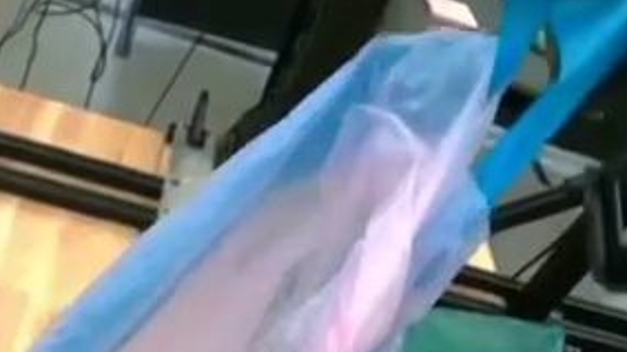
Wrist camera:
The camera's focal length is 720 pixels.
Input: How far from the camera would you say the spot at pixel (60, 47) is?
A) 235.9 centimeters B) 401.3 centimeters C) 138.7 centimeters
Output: A
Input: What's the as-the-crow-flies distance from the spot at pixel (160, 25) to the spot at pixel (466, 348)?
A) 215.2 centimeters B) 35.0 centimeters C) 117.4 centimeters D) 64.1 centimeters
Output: A
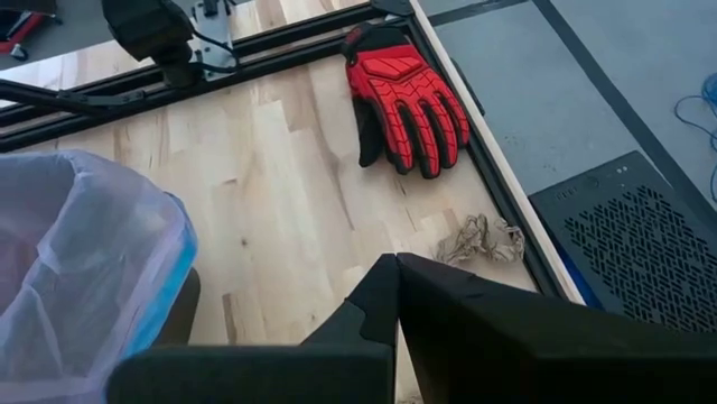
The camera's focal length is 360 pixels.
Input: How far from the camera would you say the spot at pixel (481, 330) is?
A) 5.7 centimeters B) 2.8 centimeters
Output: A
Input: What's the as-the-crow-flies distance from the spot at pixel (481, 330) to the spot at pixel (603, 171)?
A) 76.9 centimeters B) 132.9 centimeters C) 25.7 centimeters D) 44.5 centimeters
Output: A
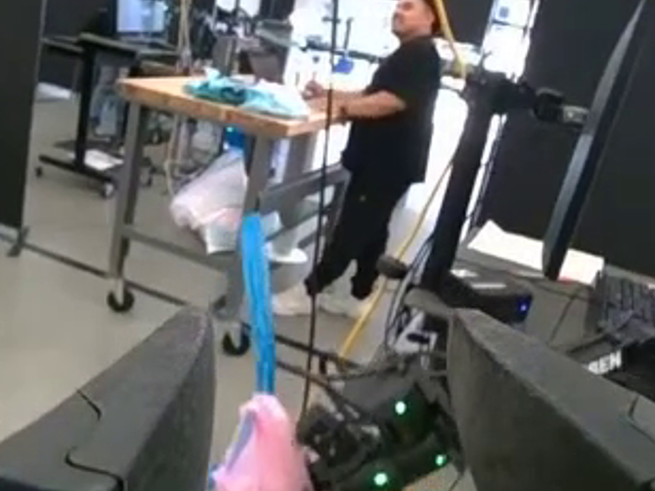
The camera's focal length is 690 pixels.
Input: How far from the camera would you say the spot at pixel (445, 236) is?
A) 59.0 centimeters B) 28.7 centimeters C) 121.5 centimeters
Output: C
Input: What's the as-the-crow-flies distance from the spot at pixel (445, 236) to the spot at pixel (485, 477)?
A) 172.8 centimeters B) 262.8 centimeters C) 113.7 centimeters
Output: C
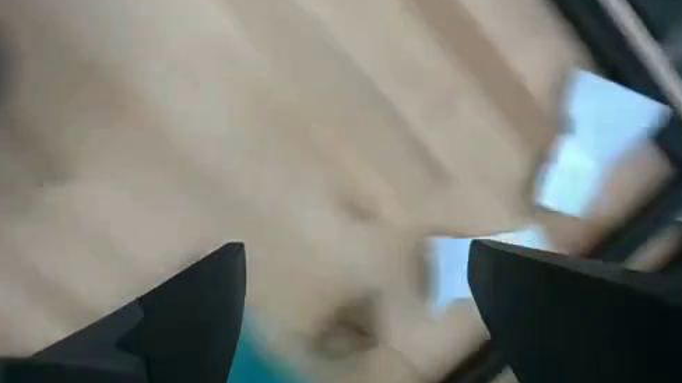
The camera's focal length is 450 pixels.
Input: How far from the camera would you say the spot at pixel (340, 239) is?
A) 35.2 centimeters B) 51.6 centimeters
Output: A
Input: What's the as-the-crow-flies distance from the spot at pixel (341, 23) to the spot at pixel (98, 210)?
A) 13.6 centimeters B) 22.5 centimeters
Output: B
